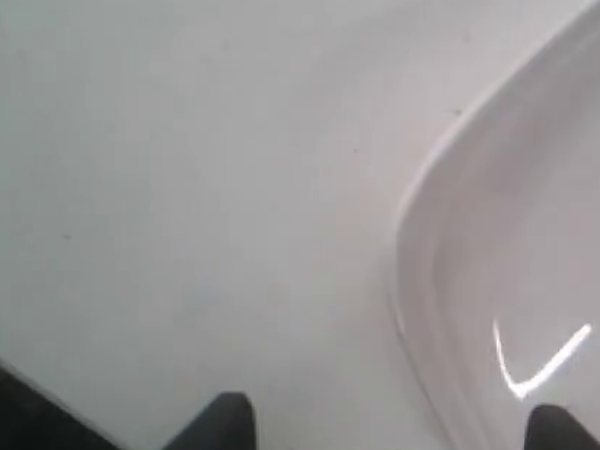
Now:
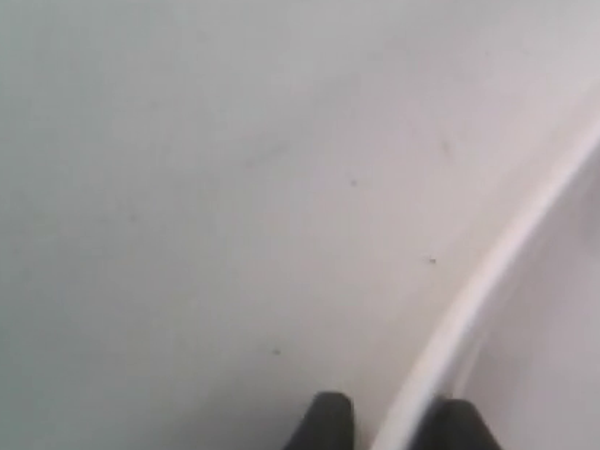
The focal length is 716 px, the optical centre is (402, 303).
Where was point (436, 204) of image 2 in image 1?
[432, 91]
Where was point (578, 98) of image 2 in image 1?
[536, 26]
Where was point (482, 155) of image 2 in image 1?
[464, 61]
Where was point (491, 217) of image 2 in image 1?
[472, 103]
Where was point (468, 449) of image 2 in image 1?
on the gripper
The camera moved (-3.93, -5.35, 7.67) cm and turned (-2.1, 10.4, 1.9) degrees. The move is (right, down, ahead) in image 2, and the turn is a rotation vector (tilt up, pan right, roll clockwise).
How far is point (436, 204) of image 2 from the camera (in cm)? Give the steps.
Same point in image 1: (432, 91)
Lens distortion: small
Without the rotation = (432, 91) rotated by (2.1, -10.4, -1.9) degrees = (293, 61)
Shift in x = 293 - 436 = -143 px
Pixels from centre = 293 - 402 = -109 px
Depth = (focal length · move right - pixels from centre · move ahead) / shift = (716 · (-3.93) - (-109) · 7.67) / (-143) = (-2813.88 - (-836.03)) / (-143) = -1977.85 / (-143) = 13.8 cm
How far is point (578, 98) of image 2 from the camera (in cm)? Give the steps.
Same point in image 1: (536, 26)
Lens distortion: small
Without the rotation = (536, 26) rotated by (2.1, -10.4, -1.9) degrees = (396, -2)
Shift in x = 396 - 578 = -182 px
Pixels from centre = 396 - 402 = -6 px
Depth = (focal length · move right - pixels from centre · move ahead) / shift = (716 · (-3.93) - (-6) · 7.67) / (-182) = (-2813.88 - (-46.02)) / (-182) = -2767.86 / (-182) = 15.2 cm
